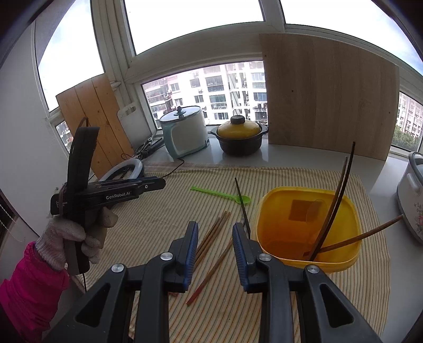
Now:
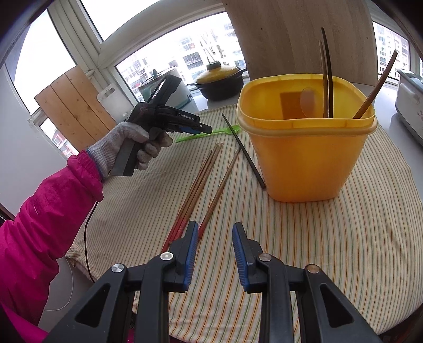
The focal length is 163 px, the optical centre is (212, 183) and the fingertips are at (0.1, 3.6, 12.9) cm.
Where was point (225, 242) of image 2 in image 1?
[216, 304]
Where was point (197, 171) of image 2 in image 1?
[203, 235]
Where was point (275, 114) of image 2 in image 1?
[283, 214]
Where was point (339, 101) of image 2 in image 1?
[339, 216]
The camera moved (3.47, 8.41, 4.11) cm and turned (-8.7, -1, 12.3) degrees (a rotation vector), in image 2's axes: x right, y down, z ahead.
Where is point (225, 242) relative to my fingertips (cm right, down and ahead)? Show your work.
In image 1: (216, 304)
Lens distortion: too large to triangulate
Depth ≈ 21.3 cm
Right of the camera ≈ 1.8 cm
Down from the camera ≈ 8.2 cm
Offset = (right, down, depth) − fingertips = (1.8, 8.2, 21.3) − (0.1, 3.6, 12.9) = (1.7, 4.6, 8.4) cm
If I closed now, would that point be between the fingertips? no
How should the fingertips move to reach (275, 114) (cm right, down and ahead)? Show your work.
In image 1: (283, 214)
Lens distortion: too large to triangulate
Depth ≈ 20.2 cm
Right of the camera ≈ 8.8 cm
Down from the camera ≈ -9.7 cm
Offset = (right, down, depth) − fingertips = (8.8, -9.7, 20.2) − (0.1, 3.6, 12.9) = (8.7, -13.3, 7.3) cm
If I closed now, would that point be between the fingertips? no
